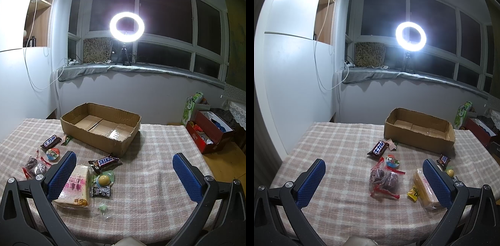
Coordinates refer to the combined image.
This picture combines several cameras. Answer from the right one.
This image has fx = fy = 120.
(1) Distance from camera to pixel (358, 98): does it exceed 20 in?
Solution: yes
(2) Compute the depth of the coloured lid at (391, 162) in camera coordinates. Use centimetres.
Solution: approx. 30.1 cm
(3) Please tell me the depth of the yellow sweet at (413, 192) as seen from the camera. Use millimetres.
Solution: approx. 223 mm
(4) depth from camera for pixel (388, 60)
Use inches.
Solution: approx. 49.8 in
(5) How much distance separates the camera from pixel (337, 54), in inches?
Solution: approx. 28.4 in
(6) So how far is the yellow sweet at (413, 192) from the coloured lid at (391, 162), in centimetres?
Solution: approx. 10.5 cm
